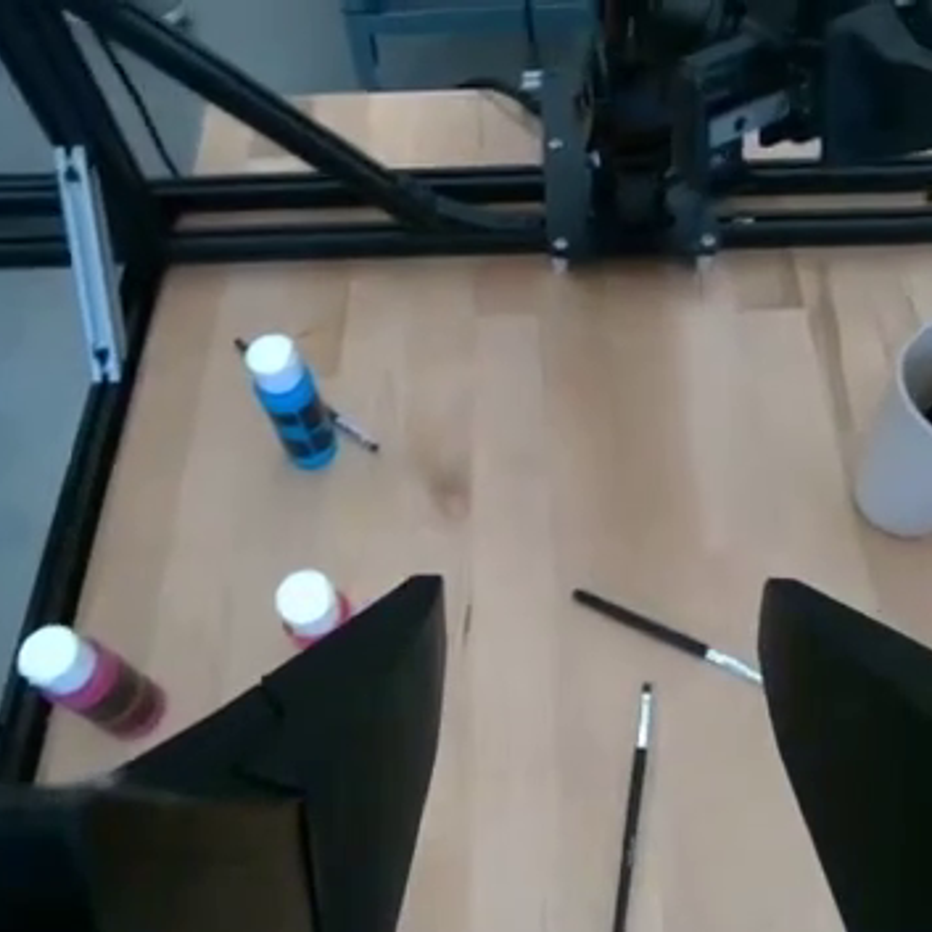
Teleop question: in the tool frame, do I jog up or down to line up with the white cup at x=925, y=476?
down
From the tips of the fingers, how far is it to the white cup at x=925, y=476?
roughly 15.5 in
